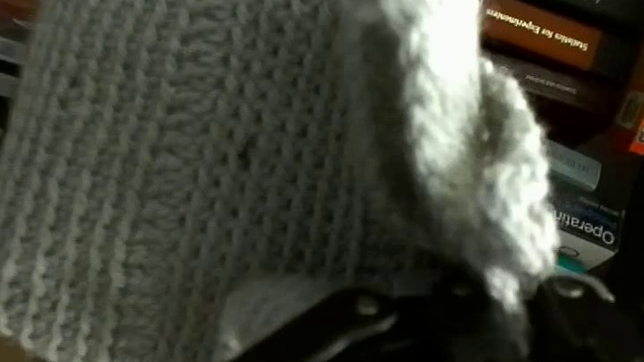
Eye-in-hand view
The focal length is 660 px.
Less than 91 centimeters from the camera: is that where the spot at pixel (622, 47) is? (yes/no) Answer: yes
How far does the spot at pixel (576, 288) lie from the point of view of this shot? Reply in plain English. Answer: Looking through the camera, the spot at pixel (576, 288) is about 12.4 centimeters away.
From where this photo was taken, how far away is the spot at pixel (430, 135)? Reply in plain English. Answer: The distance between the lens and the spot at pixel (430, 135) is 13.3 centimeters.
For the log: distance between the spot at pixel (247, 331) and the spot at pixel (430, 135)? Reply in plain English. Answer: The segment joining the spot at pixel (247, 331) and the spot at pixel (430, 135) has a length of 6.0 centimeters.
